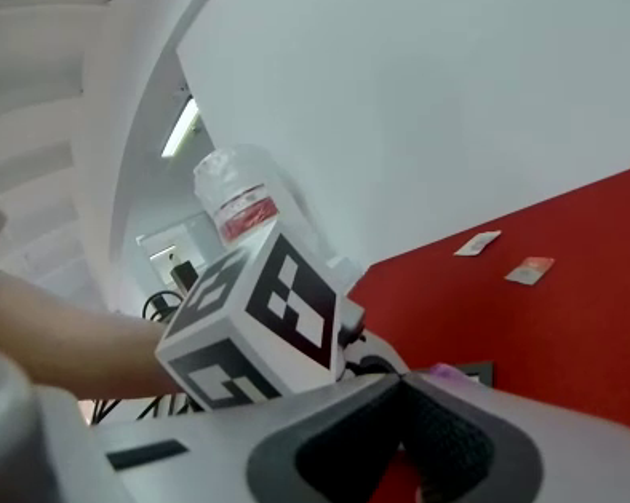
In camera coordinates, the surface at (x=183, y=194) has a depth of 4.182 meters.
Seen from the camera, the surface at (x=311, y=43) lies at a depth of 0.656 meters.
As far as I can tell, the surface at (x=258, y=356) is 0.087 meters from the camera.
Looking through the camera, the surface at (x=435, y=56) is about 0.478 meters away.
In the real scene, the surface at (x=435, y=56) and the surface at (x=258, y=356) are separated by 0.745 meters, point to point.
Of the surface at (x=197, y=85) and the surface at (x=410, y=72), the one nearer the lens is the surface at (x=410, y=72).
